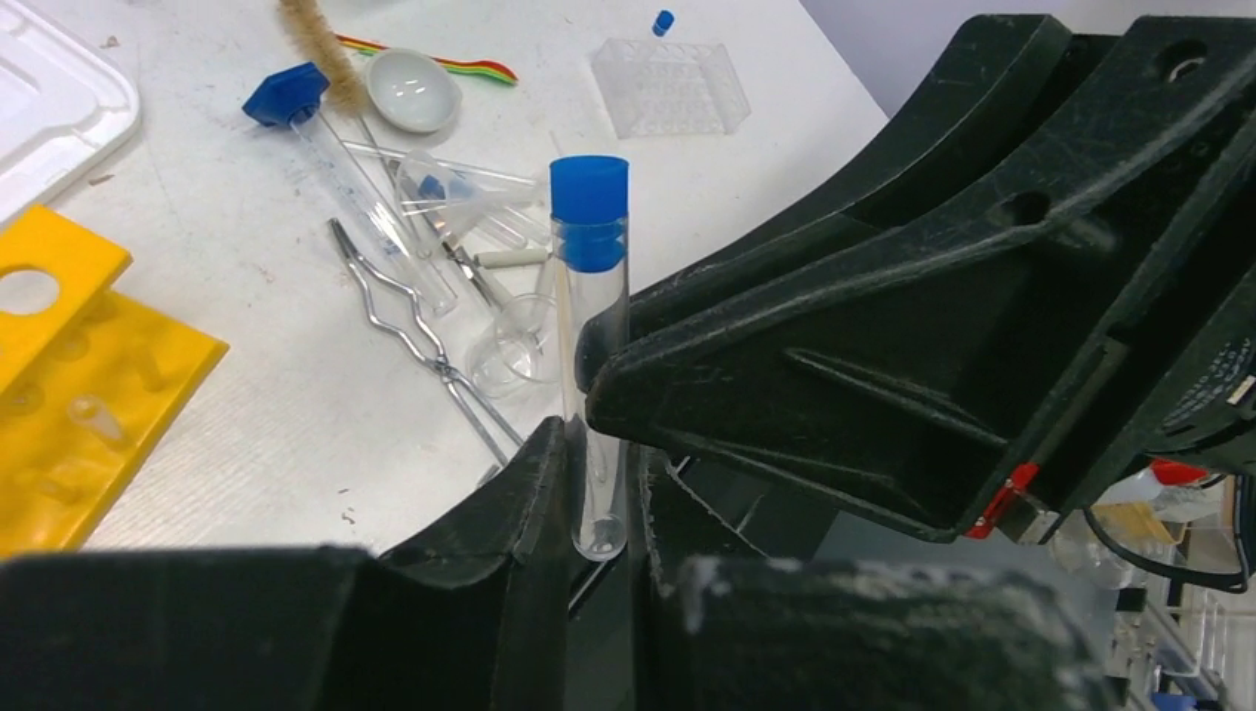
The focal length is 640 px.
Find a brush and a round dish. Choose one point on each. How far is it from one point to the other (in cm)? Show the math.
Brush: at (311, 37), depth: about 43.5 cm
Round dish: at (412, 91), depth: about 45.5 cm
Offset across the image: about 6.9 cm
Depth offset = 45.5 - 43.5 = 2.0 cm
Straight-line distance = sqrt(offset across the image^2 + depth offset^2) = sqrt(6.9^2 + 2.0^2) = 7.2 cm
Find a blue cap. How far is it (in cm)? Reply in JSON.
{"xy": [590, 193], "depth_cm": 11.1}
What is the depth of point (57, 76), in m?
0.358
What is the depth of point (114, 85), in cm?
37.2
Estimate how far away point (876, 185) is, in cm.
12.9
